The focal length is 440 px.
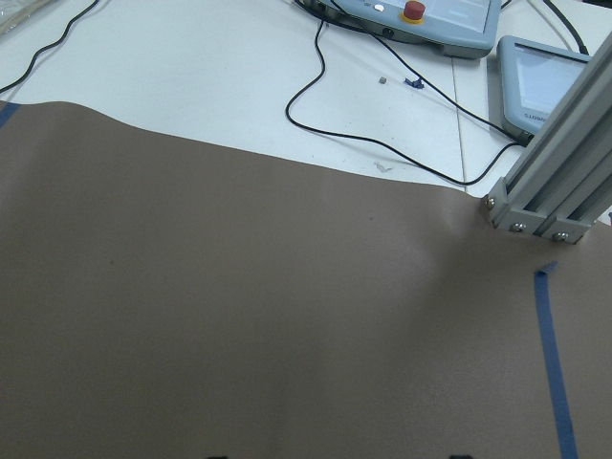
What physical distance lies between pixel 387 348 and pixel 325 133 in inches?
12.63

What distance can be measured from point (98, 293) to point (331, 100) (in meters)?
0.395

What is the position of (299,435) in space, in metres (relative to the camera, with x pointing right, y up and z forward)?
(-0.003, -0.105, 0.230)

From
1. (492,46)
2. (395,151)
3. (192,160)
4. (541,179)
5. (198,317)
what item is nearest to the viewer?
(198,317)

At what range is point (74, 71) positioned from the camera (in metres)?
0.527

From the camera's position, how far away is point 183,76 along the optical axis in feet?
1.803

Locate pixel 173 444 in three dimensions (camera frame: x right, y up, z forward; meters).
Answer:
(-0.066, -0.105, 0.220)

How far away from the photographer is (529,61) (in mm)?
632

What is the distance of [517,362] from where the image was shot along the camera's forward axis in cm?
27.2

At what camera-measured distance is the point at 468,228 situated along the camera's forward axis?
328 millimetres

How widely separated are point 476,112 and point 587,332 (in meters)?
0.376

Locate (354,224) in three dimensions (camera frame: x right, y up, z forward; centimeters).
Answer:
(3.4, 0.6, 31.7)

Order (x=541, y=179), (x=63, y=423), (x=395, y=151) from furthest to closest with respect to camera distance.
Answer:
1. (x=395, y=151)
2. (x=541, y=179)
3. (x=63, y=423)

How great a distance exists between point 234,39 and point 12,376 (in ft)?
1.691

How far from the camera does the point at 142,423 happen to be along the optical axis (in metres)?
0.223

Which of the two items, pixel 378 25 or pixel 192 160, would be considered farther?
pixel 378 25

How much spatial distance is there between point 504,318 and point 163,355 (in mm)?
212

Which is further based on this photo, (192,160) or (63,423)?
(192,160)

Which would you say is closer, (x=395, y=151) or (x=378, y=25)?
(x=395, y=151)

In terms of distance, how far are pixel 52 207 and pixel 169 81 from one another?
0.303 metres

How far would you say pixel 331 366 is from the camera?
0.834 feet

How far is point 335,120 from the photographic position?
1.778 ft

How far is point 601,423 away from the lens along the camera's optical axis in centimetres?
25.8
